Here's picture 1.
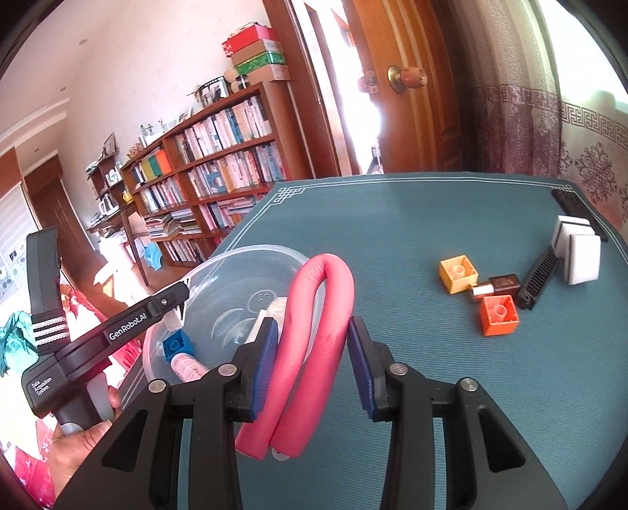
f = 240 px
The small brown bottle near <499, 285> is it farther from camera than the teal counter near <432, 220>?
no
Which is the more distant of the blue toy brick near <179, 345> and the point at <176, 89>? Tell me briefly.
I'd go with the point at <176, 89>.
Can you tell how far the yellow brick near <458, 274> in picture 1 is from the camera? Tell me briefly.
Approximately 204 millimeters.
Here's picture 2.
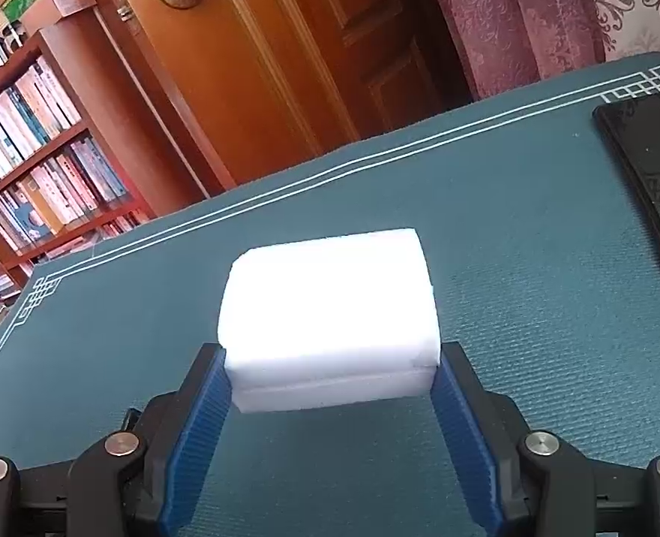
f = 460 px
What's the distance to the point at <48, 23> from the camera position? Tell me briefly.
848 millimeters, roughly.
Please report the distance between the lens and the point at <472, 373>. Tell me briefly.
Somewhere near 103 millimeters.
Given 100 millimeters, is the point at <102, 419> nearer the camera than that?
no
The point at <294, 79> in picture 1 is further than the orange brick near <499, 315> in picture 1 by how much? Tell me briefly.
Estimated 765 millimeters.
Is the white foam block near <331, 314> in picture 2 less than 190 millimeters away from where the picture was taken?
yes
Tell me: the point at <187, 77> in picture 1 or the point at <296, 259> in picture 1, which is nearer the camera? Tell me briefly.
Going with the point at <296, 259> in picture 1.
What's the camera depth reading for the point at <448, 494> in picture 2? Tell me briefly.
Around 157 millimeters.
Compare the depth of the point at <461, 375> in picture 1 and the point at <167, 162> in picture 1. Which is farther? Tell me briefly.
The point at <167, 162> in picture 1 is further away.
